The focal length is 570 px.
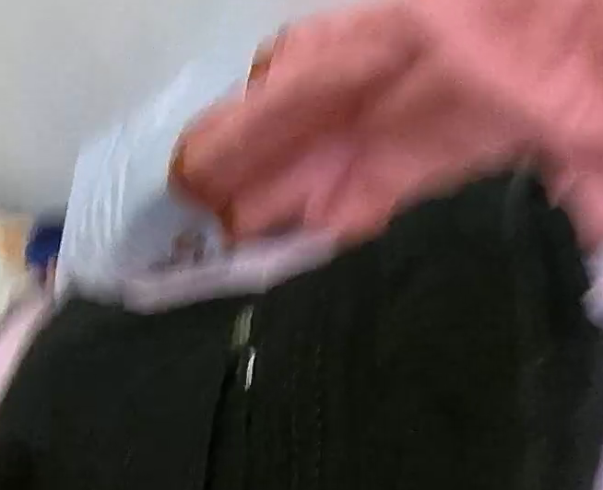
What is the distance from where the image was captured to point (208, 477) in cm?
14.0

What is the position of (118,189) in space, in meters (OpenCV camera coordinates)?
(-0.121, -0.042, 0.363)

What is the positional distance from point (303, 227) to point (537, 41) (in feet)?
0.49

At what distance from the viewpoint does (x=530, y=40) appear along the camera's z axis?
210 millimetres

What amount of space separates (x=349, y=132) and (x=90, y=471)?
0.603 feet

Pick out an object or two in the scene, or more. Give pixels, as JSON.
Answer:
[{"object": "pants", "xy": [361, 449]}]

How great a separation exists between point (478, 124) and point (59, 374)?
7.75 inches

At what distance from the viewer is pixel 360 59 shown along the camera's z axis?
0.25 m

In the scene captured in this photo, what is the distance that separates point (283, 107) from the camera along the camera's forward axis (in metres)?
0.27

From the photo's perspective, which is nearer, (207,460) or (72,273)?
(207,460)

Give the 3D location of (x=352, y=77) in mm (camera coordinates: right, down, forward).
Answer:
(20, -76, 249)

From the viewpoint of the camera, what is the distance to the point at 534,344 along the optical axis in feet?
0.30

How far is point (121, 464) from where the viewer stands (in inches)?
6.44

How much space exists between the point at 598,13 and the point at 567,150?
0.06 m

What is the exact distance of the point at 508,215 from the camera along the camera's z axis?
0.357ft

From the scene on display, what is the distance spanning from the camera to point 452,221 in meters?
0.12

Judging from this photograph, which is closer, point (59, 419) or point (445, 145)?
point (59, 419)

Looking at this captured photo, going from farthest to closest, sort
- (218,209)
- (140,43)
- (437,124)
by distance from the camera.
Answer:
(140,43) → (218,209) → (437,124)
